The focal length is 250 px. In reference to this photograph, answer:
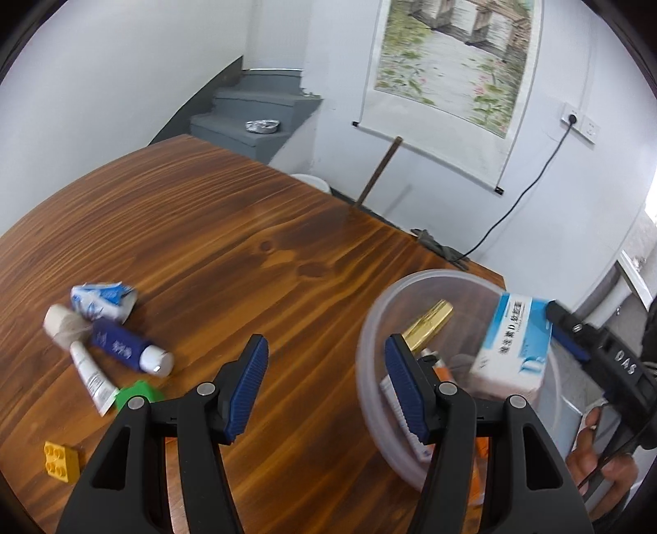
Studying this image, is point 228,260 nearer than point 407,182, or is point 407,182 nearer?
point 228,260

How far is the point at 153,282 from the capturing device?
22.1 cm

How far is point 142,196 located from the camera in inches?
13.10

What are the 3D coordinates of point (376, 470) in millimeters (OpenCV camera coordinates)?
(37, 139, 136)

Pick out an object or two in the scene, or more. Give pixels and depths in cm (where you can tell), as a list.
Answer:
- clear plastic tub [370,329]
- box [513,345]
- table [246,230]: 29.7 cm
- yellow brick [62,460]
- dark blue tube [127,345]: 14.6 cm
- white tube [93,378]

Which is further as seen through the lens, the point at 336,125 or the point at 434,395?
the point at 336,125

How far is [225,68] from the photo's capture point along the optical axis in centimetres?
131.7

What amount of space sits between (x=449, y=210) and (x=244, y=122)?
4.154ft

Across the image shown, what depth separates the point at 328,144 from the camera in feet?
4.252

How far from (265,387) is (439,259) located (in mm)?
261

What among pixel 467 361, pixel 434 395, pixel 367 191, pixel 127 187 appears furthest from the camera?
pixel 367 191

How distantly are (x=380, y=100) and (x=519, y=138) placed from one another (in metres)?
0.650

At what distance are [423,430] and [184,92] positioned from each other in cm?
204.0

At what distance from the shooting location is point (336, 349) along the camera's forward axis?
20.4cm

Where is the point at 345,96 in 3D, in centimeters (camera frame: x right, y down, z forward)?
(11.0, -91.6, 106.4)

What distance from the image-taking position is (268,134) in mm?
1149

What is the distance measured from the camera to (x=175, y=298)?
8.42 inches

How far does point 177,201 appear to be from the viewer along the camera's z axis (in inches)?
12.89
